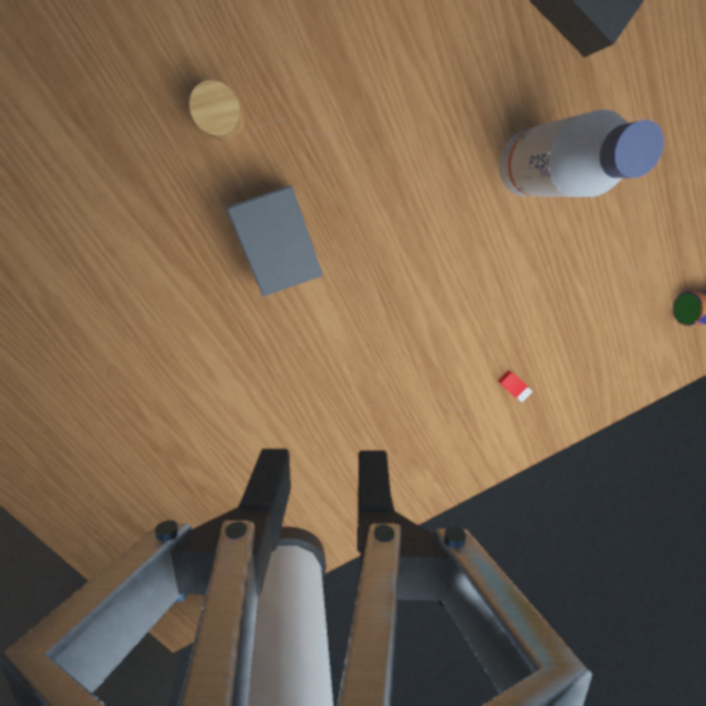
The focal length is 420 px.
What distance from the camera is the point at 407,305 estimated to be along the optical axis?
1.243ft

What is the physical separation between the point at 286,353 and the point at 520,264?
226 millimetres

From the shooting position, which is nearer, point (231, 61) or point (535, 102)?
point (231, 61)

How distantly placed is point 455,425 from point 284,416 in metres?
0.175

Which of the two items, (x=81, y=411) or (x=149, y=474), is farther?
(x=149, y=474)

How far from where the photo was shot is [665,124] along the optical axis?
355mm

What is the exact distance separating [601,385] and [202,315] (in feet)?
1.325

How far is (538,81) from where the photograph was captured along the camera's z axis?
12.94 inches

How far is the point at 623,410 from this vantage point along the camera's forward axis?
458mm

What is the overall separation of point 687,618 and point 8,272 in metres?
2.887

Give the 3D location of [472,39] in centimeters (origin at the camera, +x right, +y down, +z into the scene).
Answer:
(8.8, -23.3, 31.2)

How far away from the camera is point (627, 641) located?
2032mm

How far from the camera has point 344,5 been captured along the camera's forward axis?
293 mm

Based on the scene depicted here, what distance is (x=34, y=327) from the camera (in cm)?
33.8

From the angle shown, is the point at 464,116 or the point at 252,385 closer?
the point at 464,116

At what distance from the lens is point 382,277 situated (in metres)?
0.366

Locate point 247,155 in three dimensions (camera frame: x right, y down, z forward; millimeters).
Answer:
(-79, -149, 317)
